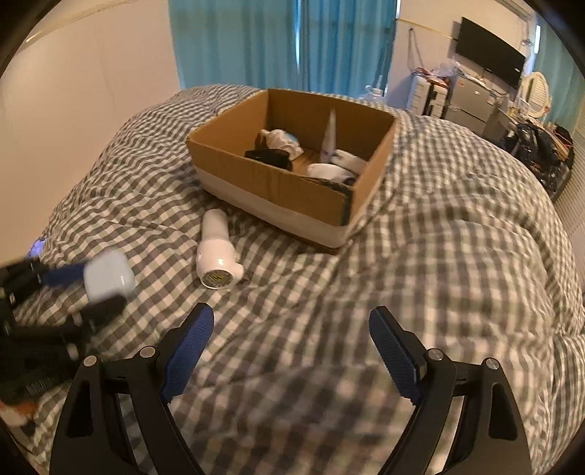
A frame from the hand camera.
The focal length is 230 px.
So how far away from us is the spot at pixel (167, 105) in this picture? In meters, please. Approx. 0.419 meters
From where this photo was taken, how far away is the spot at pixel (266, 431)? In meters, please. Approx. 0.098 meters
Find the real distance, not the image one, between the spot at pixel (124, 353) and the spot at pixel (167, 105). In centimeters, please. Approx. 55.2 centimeters
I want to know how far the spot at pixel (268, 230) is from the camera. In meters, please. Approx. 0.275 meters
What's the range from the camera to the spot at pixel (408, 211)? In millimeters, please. Approx. 254 millimeters
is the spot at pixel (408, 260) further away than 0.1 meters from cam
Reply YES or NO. YES
